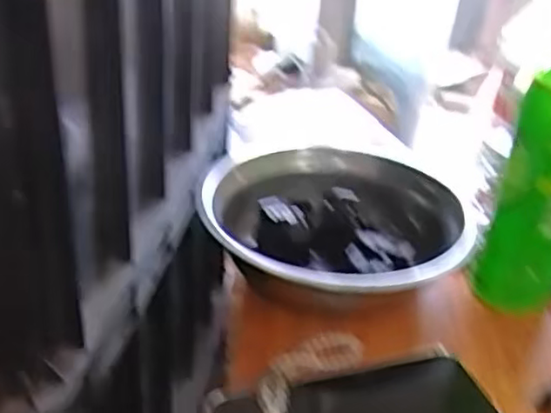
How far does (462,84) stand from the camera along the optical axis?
77.48 inches

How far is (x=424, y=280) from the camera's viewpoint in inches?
17.66

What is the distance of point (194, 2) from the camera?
0.626 meters

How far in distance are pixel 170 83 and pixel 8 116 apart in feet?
0.896

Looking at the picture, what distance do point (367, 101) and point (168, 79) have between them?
1.712 ft

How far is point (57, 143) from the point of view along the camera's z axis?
447 mm

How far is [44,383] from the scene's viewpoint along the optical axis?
1.319ft

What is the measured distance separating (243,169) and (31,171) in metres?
0.173

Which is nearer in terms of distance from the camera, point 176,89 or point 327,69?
point 176,89

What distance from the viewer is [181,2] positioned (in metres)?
0.600

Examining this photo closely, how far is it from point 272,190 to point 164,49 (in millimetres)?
170

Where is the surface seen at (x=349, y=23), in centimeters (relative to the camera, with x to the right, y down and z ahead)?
(14.2, -35.1, 132.9)

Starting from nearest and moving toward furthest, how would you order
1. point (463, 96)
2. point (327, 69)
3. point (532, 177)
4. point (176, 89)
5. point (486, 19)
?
point (532, 177) → point (176, 89) → point (327, 69) → point (486, 19) → point (463, 96)

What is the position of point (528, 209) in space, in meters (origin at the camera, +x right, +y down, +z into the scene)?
(0.172, 0.002, 0.465)

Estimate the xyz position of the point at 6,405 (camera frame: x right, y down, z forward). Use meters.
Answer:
(-0.150, 0.111, 0.389)

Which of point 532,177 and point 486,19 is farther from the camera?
point 486,19

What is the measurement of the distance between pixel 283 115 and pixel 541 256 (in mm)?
581

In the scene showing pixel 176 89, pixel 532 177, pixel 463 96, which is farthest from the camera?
pixel 463 96

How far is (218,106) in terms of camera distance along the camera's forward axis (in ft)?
2.556

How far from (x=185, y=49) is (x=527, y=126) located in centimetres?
34.1

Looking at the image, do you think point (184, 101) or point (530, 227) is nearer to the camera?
point (530, 227)

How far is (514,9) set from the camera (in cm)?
174.0

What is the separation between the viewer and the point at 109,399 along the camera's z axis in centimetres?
68.8
